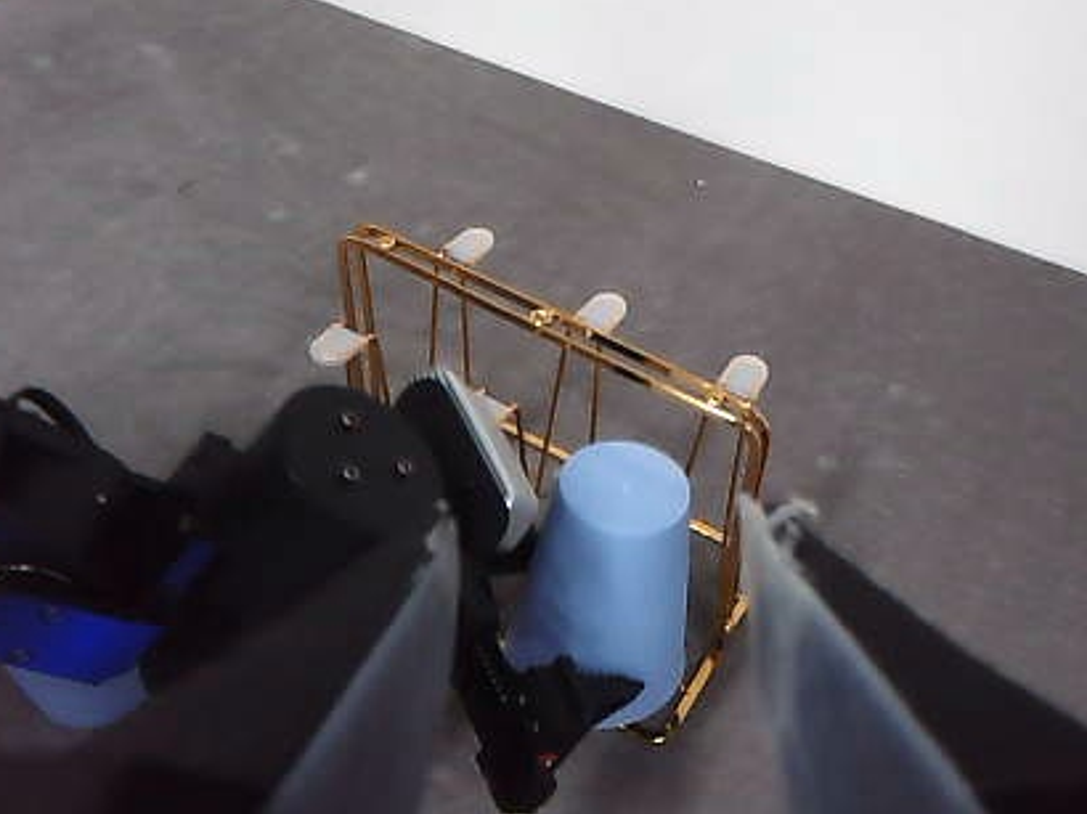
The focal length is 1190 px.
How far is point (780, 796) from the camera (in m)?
0.557
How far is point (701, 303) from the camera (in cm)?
81.2
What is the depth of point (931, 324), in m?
0.817
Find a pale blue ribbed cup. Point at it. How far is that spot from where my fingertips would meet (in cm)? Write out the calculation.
Where the fingertips would meet: at (621, 534), depth ≈ 13.4 cm
Pale blue ribbed cup: at (611, 566), depth ≈ 48.2 cm
Forward = object depth - fingertip depth = 48.2 - 13.4 = 34.8 cm
Right of the fingertips ≈ -0.5 cm
Down from the fingertips ≈ 8.0 cm
Straight-line distance = √(forward² + right² + down²) = √(34.8² + (-0.5)² + 8.0²) = 35.7 cm
